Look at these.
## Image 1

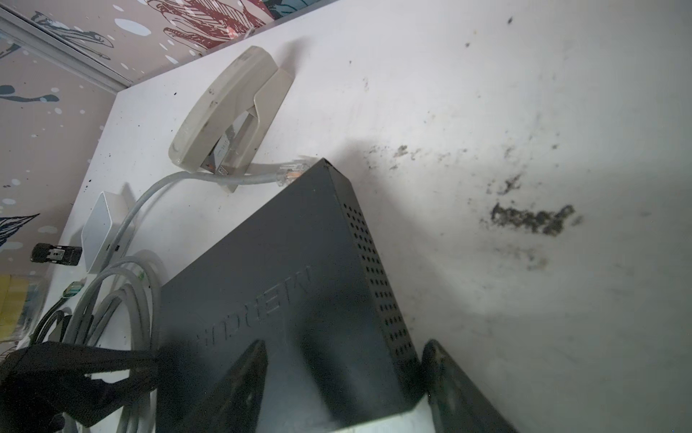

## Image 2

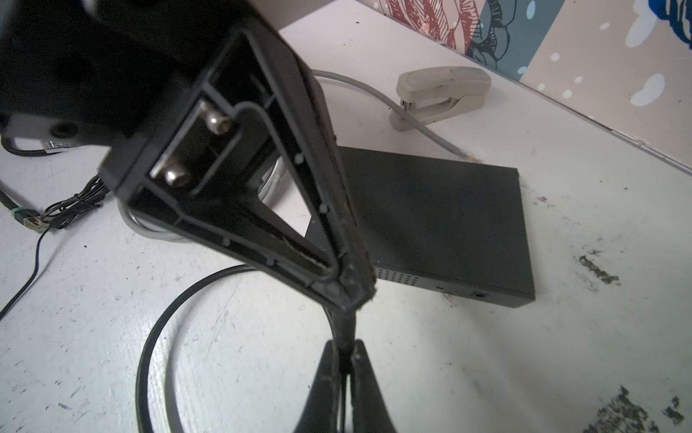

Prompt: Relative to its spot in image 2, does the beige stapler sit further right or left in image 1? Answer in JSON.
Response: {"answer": "left"}

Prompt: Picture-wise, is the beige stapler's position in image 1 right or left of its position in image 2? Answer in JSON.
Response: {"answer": "left"}

